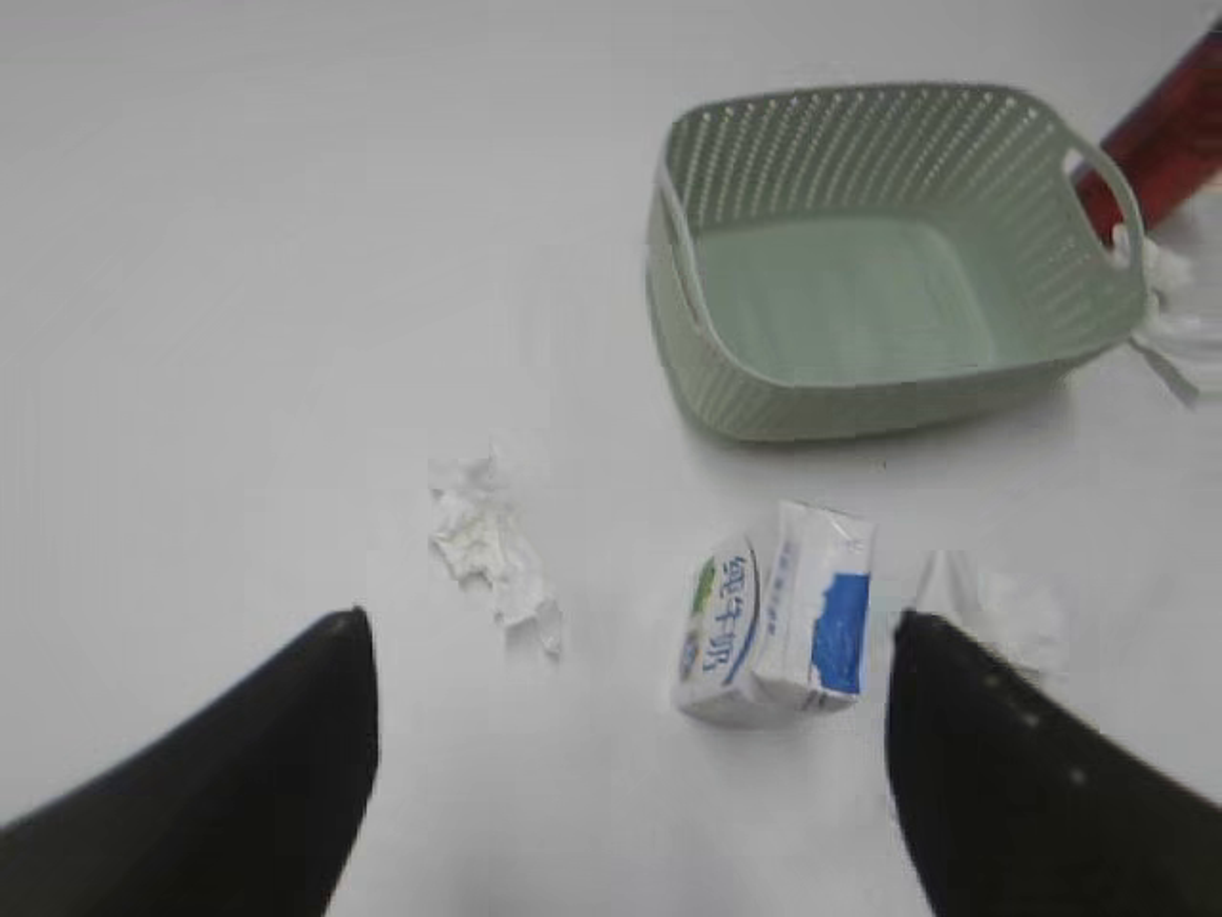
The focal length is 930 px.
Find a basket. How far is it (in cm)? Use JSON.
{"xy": [875, 256], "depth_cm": 51.8}
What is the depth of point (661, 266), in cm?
42.8
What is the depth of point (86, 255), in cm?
44.7
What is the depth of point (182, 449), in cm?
41.6
